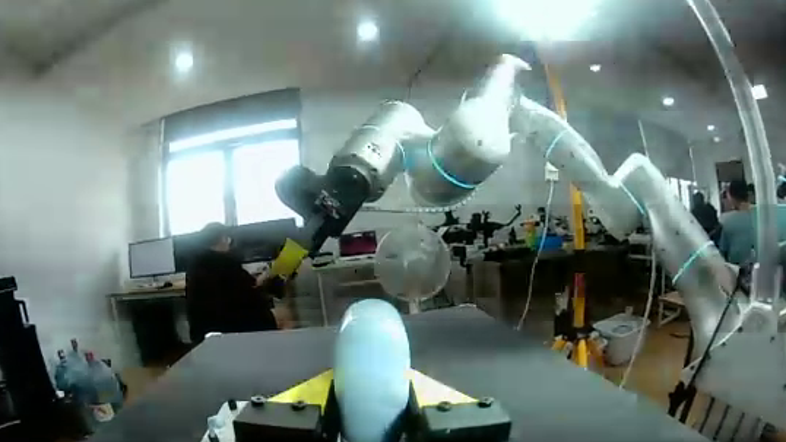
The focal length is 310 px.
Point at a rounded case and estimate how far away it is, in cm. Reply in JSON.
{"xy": [371, 368], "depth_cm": 9.3}
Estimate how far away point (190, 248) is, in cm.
239.1
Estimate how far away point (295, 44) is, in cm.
201.7
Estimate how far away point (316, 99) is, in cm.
272.0
